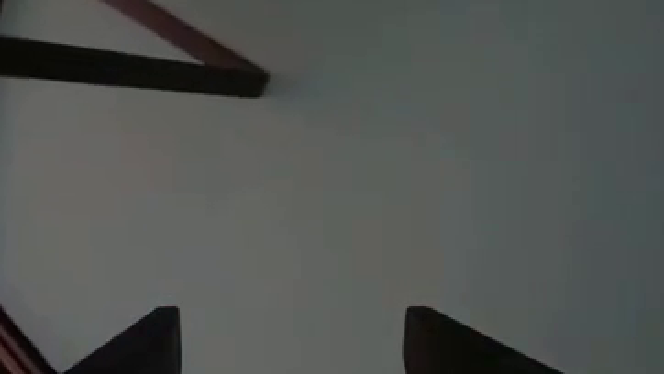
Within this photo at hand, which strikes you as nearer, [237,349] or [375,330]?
[375,330]

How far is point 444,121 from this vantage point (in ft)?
0.70

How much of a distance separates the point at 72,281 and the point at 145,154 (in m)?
0.10

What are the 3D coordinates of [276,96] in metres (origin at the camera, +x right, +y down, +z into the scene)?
(-0.024, -0.037, 0.246)

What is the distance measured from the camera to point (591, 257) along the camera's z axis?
0.629ft

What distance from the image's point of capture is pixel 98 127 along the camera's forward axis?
0.992 feet

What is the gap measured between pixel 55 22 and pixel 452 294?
0.25 metres

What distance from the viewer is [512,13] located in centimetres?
20.0

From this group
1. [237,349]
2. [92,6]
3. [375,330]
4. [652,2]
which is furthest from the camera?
[92,6]

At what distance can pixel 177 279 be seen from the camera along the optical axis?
0.28 metres

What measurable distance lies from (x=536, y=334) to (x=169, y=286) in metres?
0.17

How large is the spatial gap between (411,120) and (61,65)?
0.389ft

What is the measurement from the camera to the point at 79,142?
12.26 inches

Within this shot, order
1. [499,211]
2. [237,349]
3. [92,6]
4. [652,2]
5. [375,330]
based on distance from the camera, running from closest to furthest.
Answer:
1. [652,2]
2. [499,211]
3. [375,330]
4. [237,349]
5. [92,6]

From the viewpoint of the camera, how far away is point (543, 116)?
7.74 inches

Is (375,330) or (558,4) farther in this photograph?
(375,330)

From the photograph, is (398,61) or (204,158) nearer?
(398,61)

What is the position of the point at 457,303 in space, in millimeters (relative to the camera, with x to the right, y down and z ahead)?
(43, 41, 213)

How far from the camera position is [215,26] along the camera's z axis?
25.9 cm

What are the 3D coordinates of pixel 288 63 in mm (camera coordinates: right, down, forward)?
(-18, -49, 242)

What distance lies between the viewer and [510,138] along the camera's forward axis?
20.2cm

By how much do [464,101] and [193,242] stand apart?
0.14m
